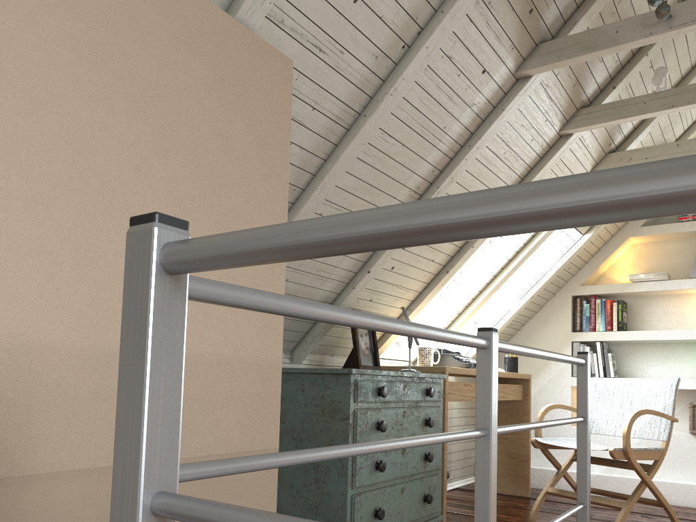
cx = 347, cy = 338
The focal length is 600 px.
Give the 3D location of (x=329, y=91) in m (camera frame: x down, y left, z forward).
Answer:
(-0.74, 0.06, 1.78)

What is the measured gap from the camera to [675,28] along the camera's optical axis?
1922 millimetres

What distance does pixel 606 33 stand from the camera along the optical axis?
2.04 m

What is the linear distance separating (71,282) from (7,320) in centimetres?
13

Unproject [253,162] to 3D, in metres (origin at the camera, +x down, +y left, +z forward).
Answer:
(-0.42, 0.23, 1.42)

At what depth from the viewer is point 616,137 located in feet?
10.1

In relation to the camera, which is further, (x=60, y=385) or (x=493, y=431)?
(x=493, y=431)

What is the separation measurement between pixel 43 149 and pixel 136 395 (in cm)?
79

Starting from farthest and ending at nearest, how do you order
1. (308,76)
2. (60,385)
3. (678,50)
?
(678,50), (308,76), (60,385)

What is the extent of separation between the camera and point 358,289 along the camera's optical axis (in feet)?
8.66

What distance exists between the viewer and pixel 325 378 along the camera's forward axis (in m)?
2.26

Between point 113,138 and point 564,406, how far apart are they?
286 centimetres

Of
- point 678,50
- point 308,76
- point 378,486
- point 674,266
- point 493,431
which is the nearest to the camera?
point 493,431

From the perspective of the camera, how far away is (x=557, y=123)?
2653 mm

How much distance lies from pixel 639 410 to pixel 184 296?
2.85 meters

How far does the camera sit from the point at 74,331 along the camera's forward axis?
41.1 inches

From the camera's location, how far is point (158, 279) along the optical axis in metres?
0.41

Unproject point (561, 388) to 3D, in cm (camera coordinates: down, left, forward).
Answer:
(36, -154, 430)

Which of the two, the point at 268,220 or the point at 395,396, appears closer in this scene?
the point at 268,220

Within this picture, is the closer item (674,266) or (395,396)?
(395,396)

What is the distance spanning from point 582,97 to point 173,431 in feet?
8.92

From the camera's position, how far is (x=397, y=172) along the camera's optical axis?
2255mm

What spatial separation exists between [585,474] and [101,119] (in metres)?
1.54
